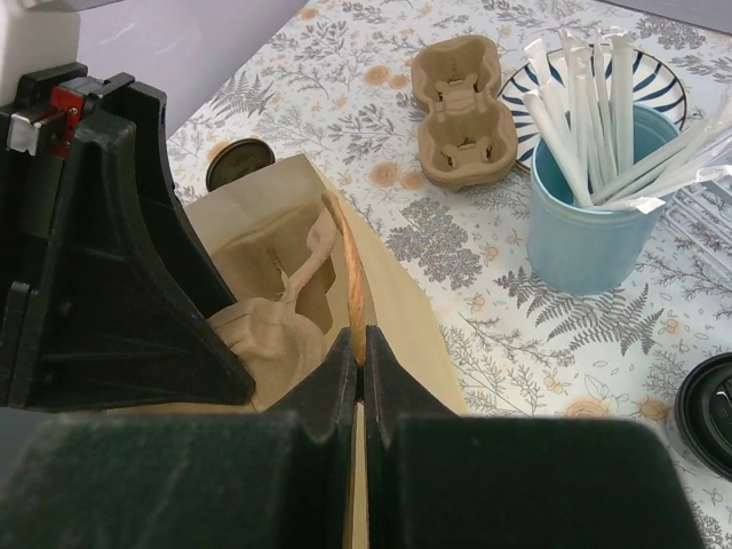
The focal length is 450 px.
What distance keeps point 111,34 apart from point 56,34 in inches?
25.49

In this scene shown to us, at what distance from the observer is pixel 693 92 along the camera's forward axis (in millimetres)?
502

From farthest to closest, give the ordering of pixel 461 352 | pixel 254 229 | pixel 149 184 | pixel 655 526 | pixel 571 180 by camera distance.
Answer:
pixel 461 352 → pixel 571 180 → pixel 254 229 → pixel 149 184 → pixel 655 526

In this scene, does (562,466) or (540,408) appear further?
(540,408)

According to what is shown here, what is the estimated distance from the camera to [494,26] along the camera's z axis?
2.072 ft

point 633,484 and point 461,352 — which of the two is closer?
point 633,484

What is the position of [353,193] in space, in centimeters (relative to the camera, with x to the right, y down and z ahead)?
(-1.6, -11.1, 58.5)

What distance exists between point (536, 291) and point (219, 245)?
0.331 m

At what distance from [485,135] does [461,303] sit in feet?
0.678

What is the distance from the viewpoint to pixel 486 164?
52.0 cm

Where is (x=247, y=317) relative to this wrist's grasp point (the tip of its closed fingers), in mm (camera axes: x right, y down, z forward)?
(-48, -3, 38)

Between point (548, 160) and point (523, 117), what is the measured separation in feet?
0.671

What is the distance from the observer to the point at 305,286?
0.643 ft

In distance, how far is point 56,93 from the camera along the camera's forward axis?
12.4 centimetres

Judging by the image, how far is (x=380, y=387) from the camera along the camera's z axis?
92mm

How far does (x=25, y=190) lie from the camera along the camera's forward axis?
126mm

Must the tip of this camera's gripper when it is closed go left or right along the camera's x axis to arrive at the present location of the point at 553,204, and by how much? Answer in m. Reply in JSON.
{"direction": "right", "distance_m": 0.142}

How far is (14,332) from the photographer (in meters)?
0.131

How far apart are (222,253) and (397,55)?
0.524m

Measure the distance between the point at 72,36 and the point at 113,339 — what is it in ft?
0.318

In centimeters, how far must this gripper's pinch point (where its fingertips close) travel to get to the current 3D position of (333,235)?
7.2

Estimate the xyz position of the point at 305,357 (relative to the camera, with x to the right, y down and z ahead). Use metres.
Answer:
(-0.024, 0.031, 0.182)

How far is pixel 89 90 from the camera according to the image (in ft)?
0.435

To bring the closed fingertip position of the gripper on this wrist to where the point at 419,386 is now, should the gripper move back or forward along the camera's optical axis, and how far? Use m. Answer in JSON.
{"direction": "back", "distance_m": 0.056}

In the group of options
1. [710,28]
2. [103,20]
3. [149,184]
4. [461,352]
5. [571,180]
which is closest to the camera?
[149,184]

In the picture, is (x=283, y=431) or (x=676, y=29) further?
(x=676, y=29)

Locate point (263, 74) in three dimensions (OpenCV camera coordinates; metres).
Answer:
(-0.170, -0.339, 0.740)
